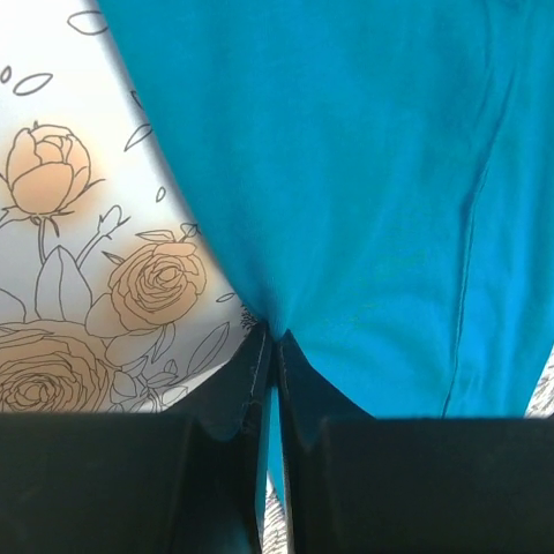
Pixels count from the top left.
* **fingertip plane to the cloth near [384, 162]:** 41 mm
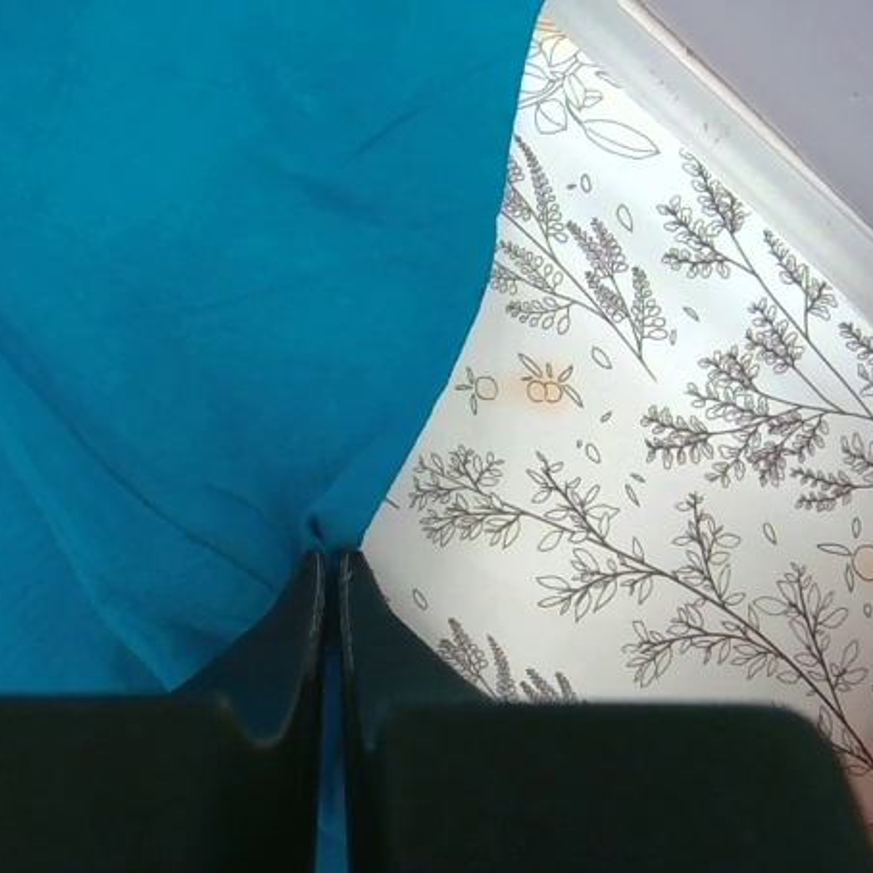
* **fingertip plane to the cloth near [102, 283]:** 63 mm
